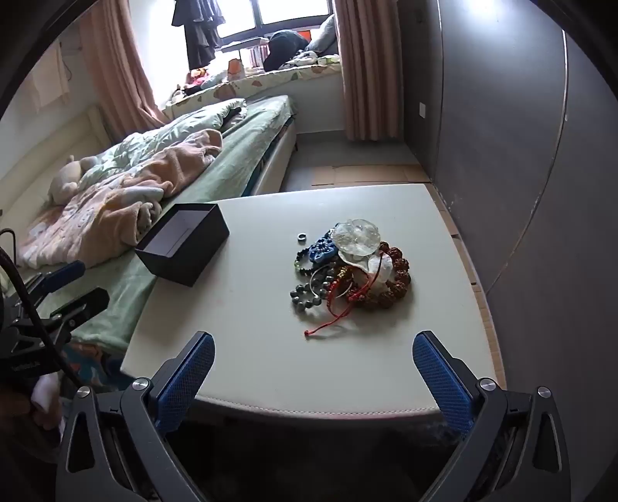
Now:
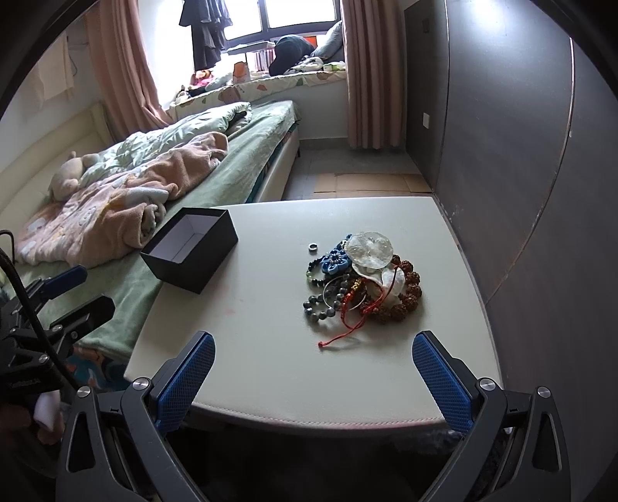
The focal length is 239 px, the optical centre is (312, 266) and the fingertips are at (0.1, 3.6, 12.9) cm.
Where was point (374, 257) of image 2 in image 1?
[361, 245]
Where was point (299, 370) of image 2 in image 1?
[286, 360]
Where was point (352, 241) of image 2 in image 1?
[339, 229]
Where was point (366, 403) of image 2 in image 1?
[353, 393]
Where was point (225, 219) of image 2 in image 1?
[215, 212]
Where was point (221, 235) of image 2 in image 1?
[212, 229]
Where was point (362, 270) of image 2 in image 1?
[348, 257]
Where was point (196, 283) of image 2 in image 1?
[189, 276]
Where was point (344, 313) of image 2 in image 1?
[330, 301]
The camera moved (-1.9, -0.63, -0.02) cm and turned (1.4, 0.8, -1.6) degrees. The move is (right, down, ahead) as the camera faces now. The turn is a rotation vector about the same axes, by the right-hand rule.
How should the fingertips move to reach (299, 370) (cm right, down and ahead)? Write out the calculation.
Same point in image 1: (286, 360)
Lens distortion: too large to triangulate
Depth ~ 21.7 cm
Right of the camera ~ -1.2 cm
Down from the camera ~ 10.2 cm
Offset = (right, down, depth) - fingertips = (-1.2, 10.2, 21.7) - (0.1, 3.6, 12.9) = (-1.3, 6.6, 8.8) cm
Between the fingers? no
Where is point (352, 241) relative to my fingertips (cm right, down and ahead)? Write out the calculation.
Same point in image 1: (339, 229)
Lens distortion: small
Corrected for the turn = (339, 229) rotated by (-1.4, -0.8, 1.6) degrees = (336, 236)
Disparity in x = 336 - 352 = -16 px
Pixels from centre = 336 - 312 = 24 px
Depth = (focal length * move right - pixels from centre * move ahead) / disparity = (239 * (-1.9) - 24 * (-0.02)) / (-16) = (-454.1 - (-0.48)) / (-16) = -453.62 / (-16) = 28.4 cm
Right of the camera = (x - centre x) * depth / focal length = (352 - 312) * 28.4 / 239 = 4.8 cm
Down from the camera = (y - centre y) * depth / focal length = (241 - 266) * 28.4 / 239 = -3.0 cm
Offset = (right, down, depth) - fingertips = (4.8, -3.0, 28.4) - (0.1, 3.6, 12.9) = (4.7, -6.6, 15.5) cm
Between the fingers? no
